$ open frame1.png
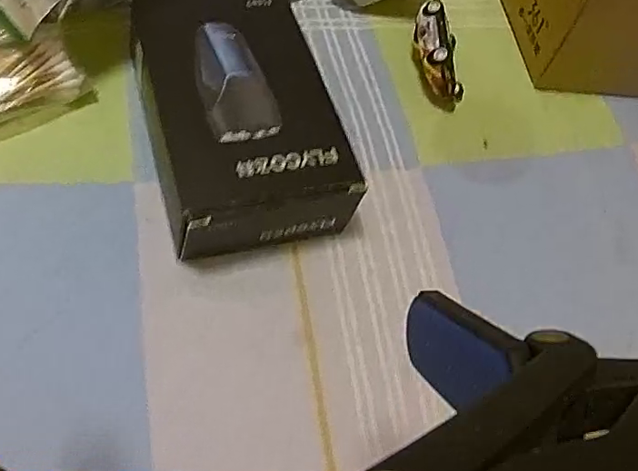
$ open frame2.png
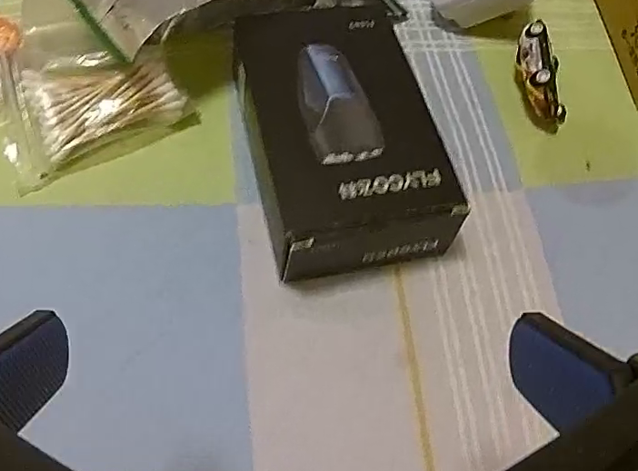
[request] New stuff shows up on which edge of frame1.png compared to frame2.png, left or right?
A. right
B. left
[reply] A
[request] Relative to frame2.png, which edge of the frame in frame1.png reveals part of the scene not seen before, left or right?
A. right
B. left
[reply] A
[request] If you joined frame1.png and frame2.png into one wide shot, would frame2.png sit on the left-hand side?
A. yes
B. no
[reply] A
